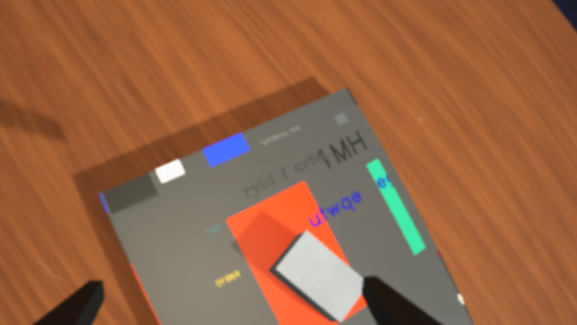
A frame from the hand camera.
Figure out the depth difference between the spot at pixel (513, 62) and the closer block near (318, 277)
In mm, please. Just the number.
142
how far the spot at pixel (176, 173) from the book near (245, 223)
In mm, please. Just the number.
47
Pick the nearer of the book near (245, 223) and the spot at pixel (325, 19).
book near (245, 223)
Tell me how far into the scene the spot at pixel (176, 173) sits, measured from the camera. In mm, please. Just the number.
243
